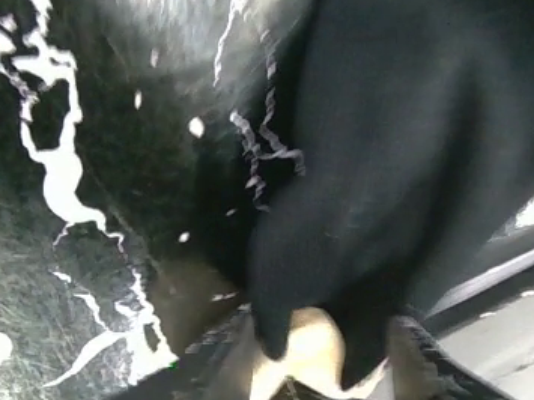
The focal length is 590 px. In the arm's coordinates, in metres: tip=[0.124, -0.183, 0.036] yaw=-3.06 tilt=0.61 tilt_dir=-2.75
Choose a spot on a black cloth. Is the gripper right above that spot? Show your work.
Black cloth: pixel (482, 3)
Going straight down, the gripper lands at: (294, 283)
Error right in the image ≈ 0.054 m
Error up in the image ≈ 0.065 m
Image right, in the arm's axes = (cos(yaw), sin(yaw)) = (cos(-3.06), sin(-3.06)) = (-0.997, -0.082)
Image up, in the arm's axes = (-sin(yaw), cos(yaw)) = (0.082, -0.997)
Move = error right · image right + error up · image up = 0.054 · (-0.997, -0.082) + 0.065 · (0.082, -0.997) = (-0.049, -0.069) m
Goal = tip + move = (0.124, -0.183) + (-0.049, -0.069) = (0.075, -0.252) m
Distance to move = √((-0.049)² + (-0.069)²) = 0.085 m
Lined up (within 0.02 m)? 0.085 ≥ 0.02, so no
